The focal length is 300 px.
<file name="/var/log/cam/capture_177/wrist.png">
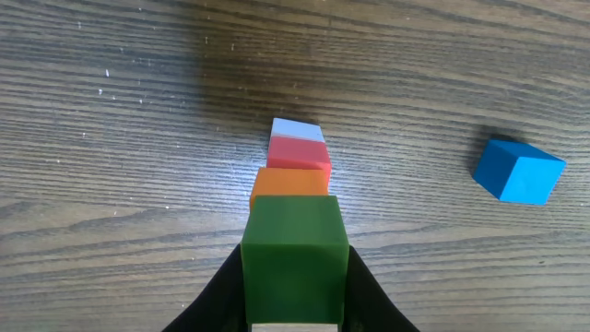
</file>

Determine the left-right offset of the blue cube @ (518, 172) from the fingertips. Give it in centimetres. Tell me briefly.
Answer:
11.3 cm right, more or less.
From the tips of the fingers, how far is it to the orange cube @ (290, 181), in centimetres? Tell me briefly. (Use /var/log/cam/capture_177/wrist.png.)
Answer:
Distance is 2.7 cm.
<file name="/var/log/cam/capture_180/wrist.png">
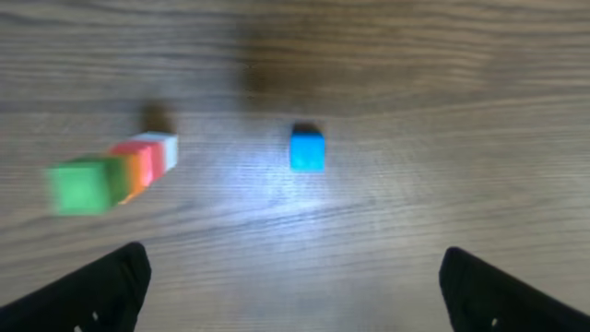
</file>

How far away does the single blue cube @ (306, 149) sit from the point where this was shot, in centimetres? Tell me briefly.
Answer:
Its depth is about 23.0 cm.
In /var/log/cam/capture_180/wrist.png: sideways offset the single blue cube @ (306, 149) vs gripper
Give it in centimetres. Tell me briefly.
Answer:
About 0.7 cm right, I think.
